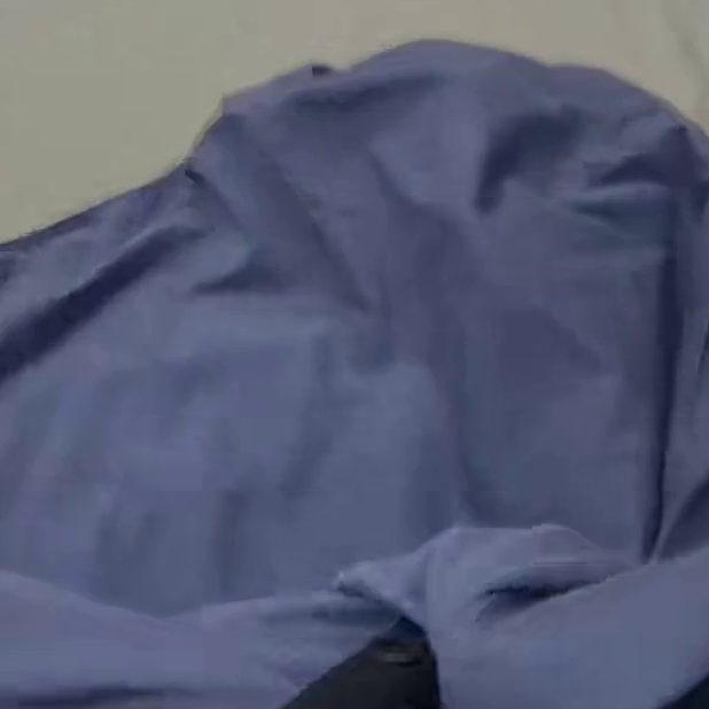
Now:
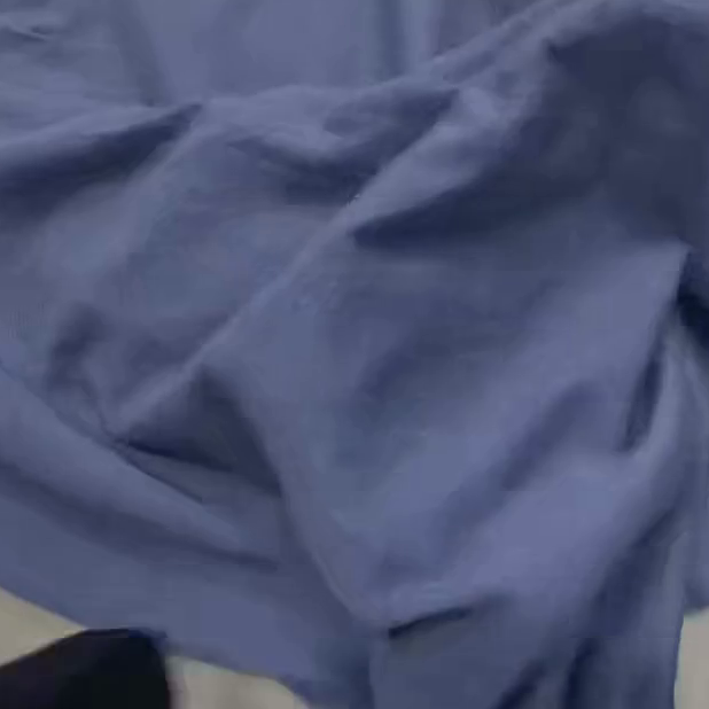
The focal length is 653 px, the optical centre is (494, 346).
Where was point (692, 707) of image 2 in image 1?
out of view
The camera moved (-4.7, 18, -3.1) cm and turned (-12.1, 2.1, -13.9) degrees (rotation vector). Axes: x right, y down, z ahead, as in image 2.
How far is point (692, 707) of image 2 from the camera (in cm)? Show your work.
Same point in image 1: out of view, so can't triangulate
Estimated depth: about 11.8 cm
